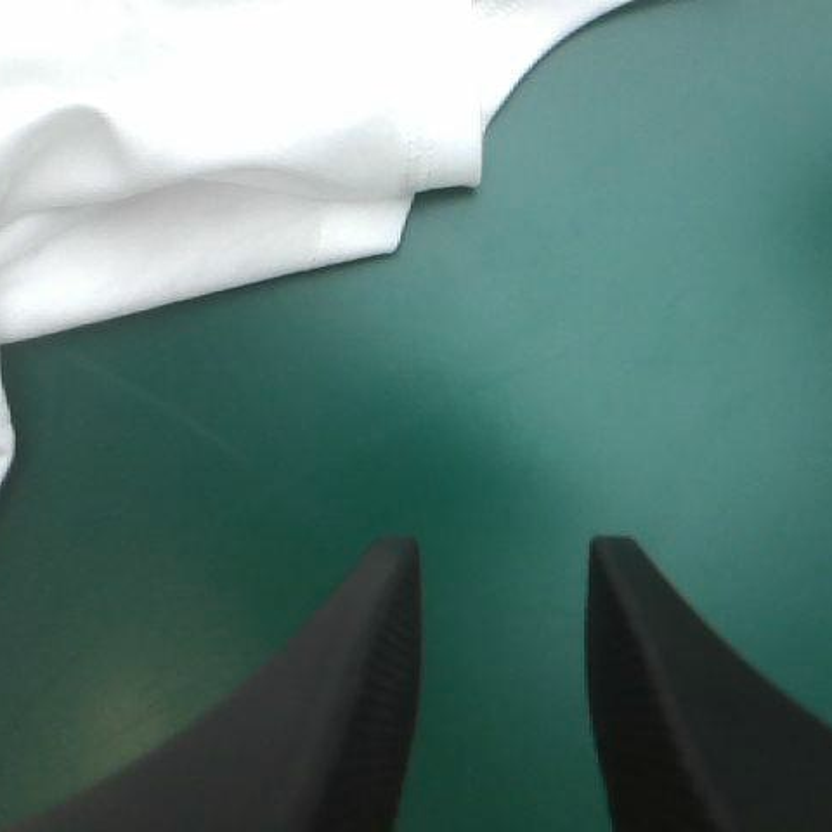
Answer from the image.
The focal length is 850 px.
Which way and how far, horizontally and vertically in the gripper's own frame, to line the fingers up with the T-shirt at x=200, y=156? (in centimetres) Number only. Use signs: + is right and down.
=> [-7.9, -4.5]
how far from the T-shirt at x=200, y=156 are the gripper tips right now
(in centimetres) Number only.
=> 15.7
